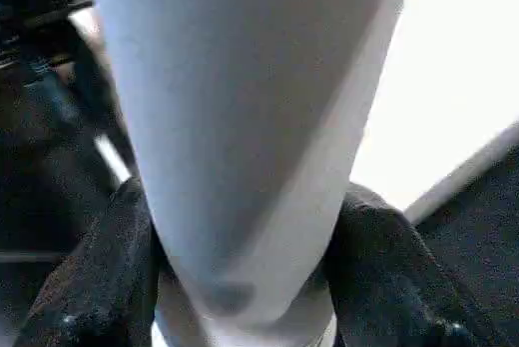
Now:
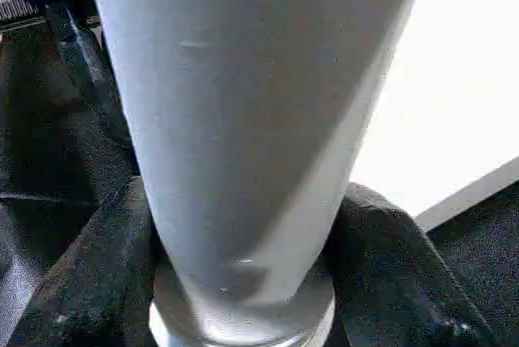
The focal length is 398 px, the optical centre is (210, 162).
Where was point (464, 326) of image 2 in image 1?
on the gripper
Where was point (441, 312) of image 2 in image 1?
on the gripper
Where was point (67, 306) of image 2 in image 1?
on the gripper
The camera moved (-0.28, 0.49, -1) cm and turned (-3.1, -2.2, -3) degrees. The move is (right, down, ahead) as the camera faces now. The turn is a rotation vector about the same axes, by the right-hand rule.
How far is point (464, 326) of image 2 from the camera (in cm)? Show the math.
In image 1: it moves with the camera, so can't triangulate
Depth ≈ 5.6 cm
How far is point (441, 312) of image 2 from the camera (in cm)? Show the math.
In image 1: it moves with the camera, so can't triangulate
Depth ≈ 5.8 cm
